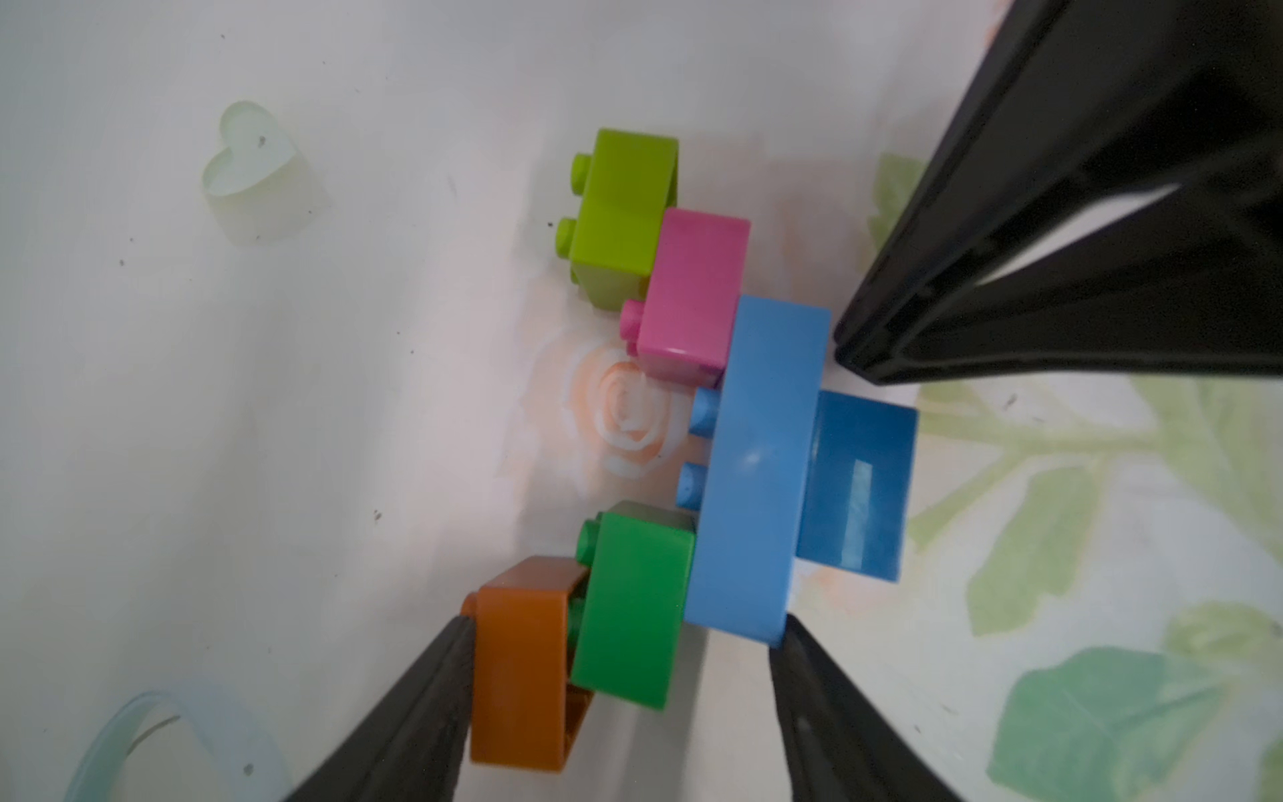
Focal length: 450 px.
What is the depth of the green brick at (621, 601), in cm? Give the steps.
Actual size ≈ 2.0 cm
Edge pixels: (586, 596), (683, 611)
Size in pixels = √((683 − 586)² + (611 − 596)²) = 98 px
Distance from the camera = focal length × actual size / size in pixels = 450 × 2.0 / 98 = 9.2 cm
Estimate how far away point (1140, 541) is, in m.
0.114
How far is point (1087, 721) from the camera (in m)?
0.110
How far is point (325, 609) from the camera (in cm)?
13.4
